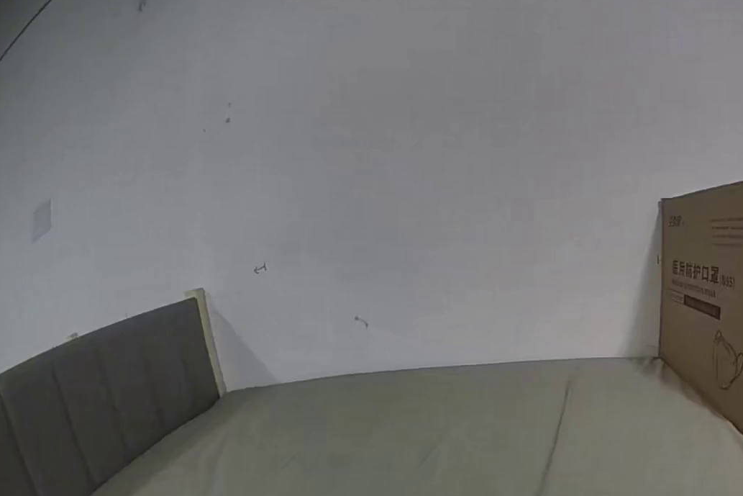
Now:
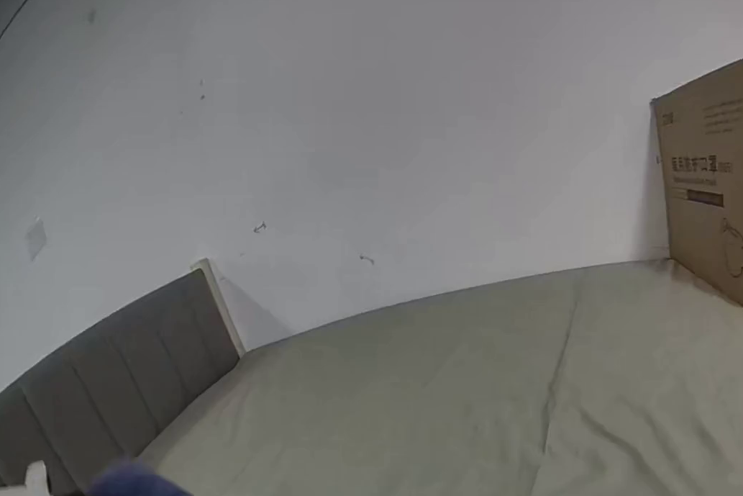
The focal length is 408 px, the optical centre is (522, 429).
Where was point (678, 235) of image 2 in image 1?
[669, 336]
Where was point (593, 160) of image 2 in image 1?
[596, 253]
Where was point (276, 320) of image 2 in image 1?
[261, 365]
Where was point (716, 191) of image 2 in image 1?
[714, 303]
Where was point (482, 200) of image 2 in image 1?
[483, 279]
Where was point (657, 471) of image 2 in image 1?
out of view
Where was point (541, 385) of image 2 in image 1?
[528, 492]
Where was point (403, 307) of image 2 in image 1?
[392, 376]
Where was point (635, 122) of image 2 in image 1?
[642, 221]
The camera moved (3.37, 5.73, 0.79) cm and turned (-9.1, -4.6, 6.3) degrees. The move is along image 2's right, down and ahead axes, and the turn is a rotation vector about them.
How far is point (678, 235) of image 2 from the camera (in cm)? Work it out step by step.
Match in image 1: (669, 336)
Lens distortion: too large to triangulate
Estimated depth ≈ 103.2 cm
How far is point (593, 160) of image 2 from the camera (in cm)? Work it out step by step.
Match in image 1: (596, 253)
Lens distortion: too large to triangulate
Estimated depth ≈ 100.4 cm
